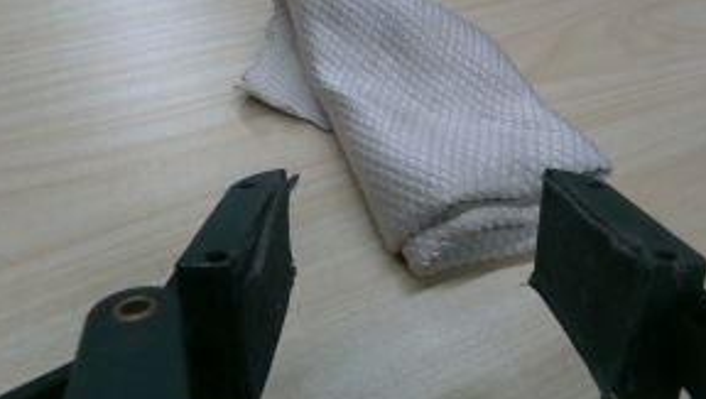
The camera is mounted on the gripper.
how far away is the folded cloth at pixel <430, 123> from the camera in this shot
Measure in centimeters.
15.3 cm.
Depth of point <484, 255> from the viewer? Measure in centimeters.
14.0 cm.
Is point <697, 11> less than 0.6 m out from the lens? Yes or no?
Yes.
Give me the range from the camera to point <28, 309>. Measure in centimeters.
12.7 cm.
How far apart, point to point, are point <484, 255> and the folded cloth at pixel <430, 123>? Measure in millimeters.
41 mm.
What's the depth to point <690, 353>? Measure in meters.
0.068 m.
